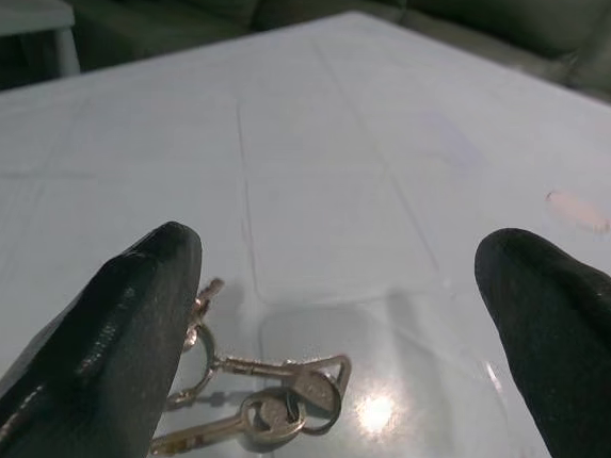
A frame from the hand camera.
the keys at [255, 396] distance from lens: 7in
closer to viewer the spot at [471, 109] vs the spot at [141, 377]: the spot at [141, 377]
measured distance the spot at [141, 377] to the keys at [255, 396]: 4in
